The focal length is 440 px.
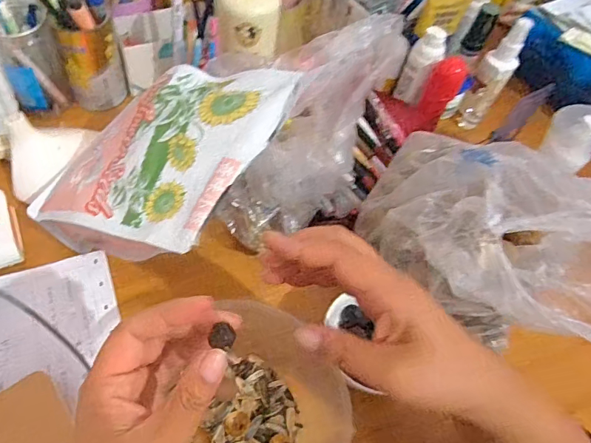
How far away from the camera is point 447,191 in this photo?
38.4 centimetres

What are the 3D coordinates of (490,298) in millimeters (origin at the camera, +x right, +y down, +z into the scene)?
(138, 58, 350)

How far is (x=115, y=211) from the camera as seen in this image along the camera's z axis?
34.3cm

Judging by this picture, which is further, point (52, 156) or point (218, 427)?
point (52, 156)

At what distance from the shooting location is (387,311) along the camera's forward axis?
0.259m

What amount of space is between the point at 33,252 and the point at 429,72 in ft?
1.692

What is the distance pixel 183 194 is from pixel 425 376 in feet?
0.657

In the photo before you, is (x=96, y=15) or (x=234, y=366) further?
(x=96, y=15)

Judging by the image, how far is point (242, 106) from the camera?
0.360 metres

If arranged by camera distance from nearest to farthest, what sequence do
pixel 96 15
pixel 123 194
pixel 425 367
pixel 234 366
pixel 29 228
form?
pixel 425 367
pixel 123 194
pixel 234 366
pixel 29 228
pixel 96 15

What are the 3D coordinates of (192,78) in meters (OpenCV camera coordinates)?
(-0.102, -0.135, 0.424)

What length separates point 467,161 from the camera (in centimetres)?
38.2

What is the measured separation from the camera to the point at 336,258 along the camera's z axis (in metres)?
0.258

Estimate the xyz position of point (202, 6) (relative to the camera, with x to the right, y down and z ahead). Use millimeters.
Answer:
(-115, -251, 531)

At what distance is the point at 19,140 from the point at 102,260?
0.546 ft

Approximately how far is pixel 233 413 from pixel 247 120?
24.7 centimetres

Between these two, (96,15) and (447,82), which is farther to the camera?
(447,82)

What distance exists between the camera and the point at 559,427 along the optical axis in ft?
0.971

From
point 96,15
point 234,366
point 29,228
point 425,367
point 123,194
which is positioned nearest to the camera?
point 425,367

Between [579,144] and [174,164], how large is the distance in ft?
1.411

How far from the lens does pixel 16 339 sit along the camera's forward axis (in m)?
0.389

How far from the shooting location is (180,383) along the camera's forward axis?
0.710 ft

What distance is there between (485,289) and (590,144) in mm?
270
